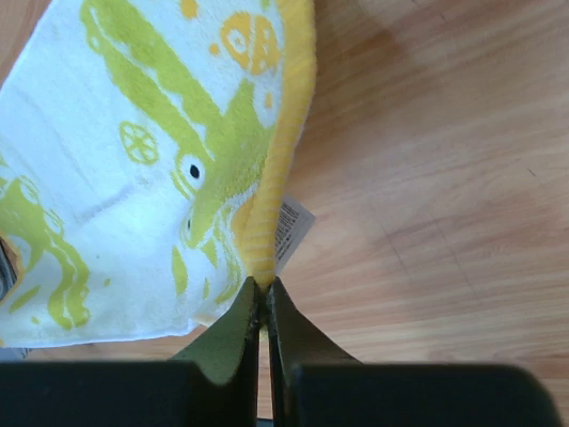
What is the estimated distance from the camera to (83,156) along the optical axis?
318 millimetres

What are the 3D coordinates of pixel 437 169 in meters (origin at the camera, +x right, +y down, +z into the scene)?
(0.071, -0.021, 0.196)

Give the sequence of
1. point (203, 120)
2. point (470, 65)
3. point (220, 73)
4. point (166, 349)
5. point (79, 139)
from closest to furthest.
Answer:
point (470, 65) < point (220, 73) < point (203, 120) < point (79, 139) < point (166, 349)

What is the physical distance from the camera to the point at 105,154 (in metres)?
0.305

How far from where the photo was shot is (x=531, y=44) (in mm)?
156

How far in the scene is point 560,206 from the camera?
0.179 m

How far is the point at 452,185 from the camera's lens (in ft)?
0.644

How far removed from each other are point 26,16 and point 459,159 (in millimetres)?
288

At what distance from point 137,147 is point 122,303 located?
171 millimetres

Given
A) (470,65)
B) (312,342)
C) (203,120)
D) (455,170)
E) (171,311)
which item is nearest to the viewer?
(312,342)

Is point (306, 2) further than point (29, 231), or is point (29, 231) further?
point (29, 231)

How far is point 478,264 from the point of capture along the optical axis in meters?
0.211

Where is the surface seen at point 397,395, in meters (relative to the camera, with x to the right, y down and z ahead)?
(0.009, 0.014, 0.032)

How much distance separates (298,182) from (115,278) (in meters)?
0.241

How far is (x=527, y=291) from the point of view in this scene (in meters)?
0.206

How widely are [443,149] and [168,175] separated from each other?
180 mm

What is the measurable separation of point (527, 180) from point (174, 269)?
0.835ft

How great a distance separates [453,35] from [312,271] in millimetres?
157

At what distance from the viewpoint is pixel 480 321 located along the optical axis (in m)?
0.228

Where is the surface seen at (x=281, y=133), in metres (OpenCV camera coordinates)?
(-0.001, -0.032, 0.171)

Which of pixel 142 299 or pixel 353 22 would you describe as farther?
pixel 142 299

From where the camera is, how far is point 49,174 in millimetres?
355

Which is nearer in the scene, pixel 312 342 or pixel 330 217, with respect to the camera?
pixel 312 342
